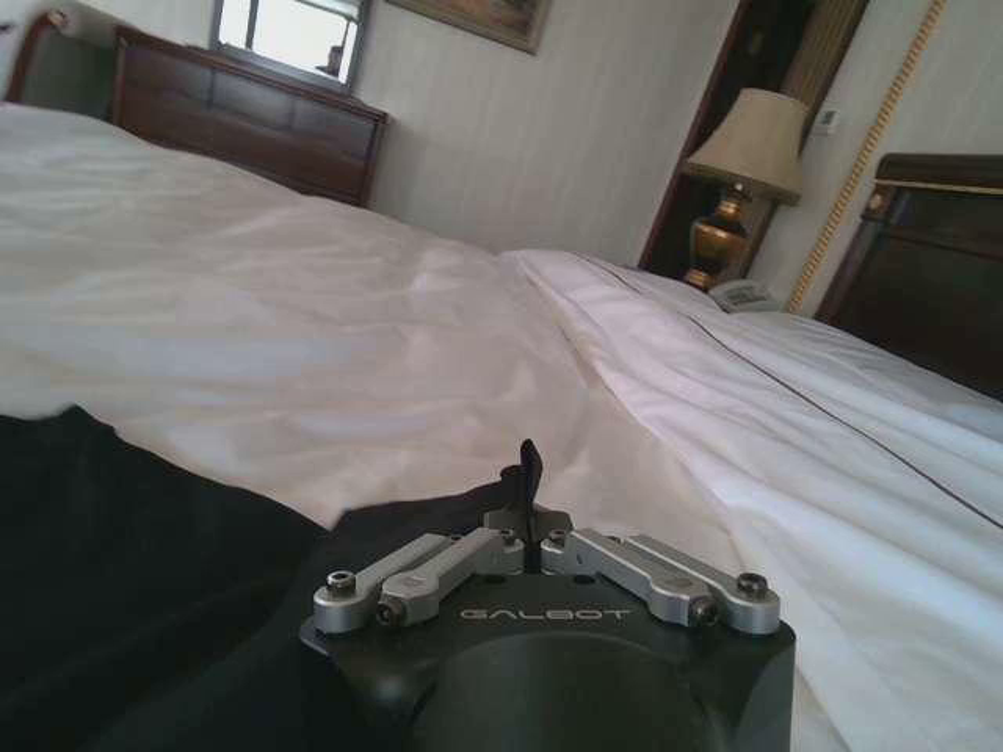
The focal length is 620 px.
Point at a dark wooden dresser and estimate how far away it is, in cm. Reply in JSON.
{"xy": [307, 137], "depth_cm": 266.2}
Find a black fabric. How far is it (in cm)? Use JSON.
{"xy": [159, 583], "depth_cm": 26.1}
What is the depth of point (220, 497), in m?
0.321
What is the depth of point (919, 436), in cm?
55.2
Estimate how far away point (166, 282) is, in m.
0.566
